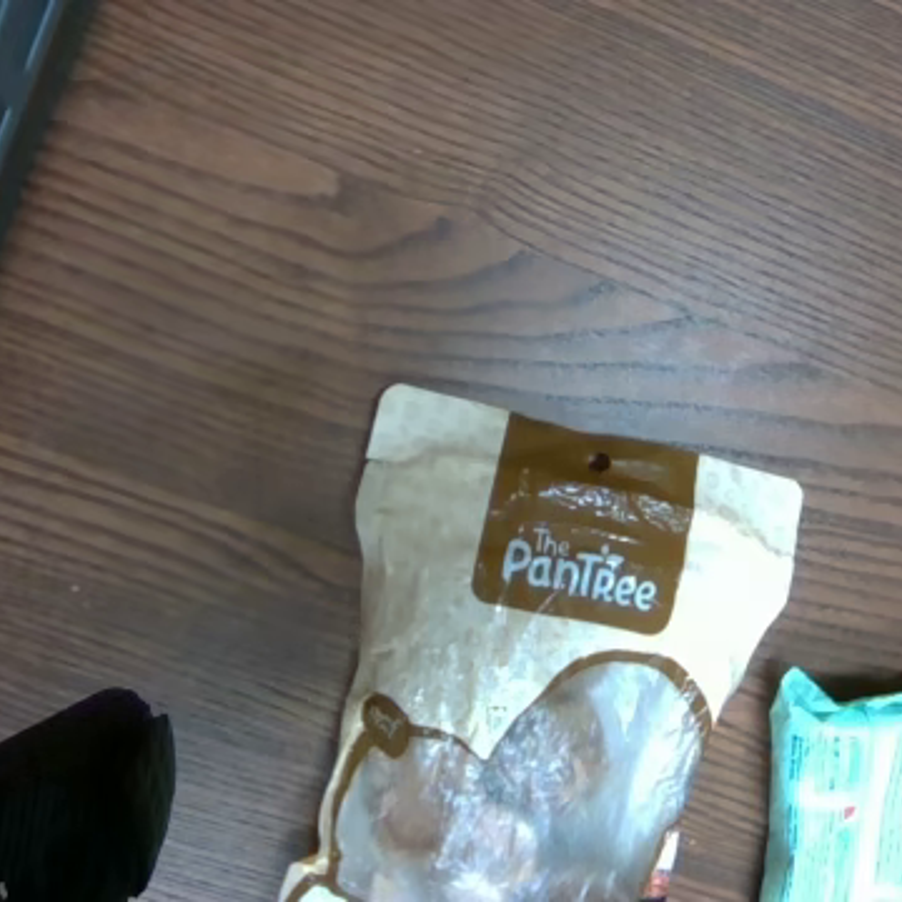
What's the straight-line gap from fingertip to the packet at column 868, row 755? Round it.
0.24m

Does the Pantree pouch at column 580, row 554 lie closer than 0.09m to the tips of the claw?
no

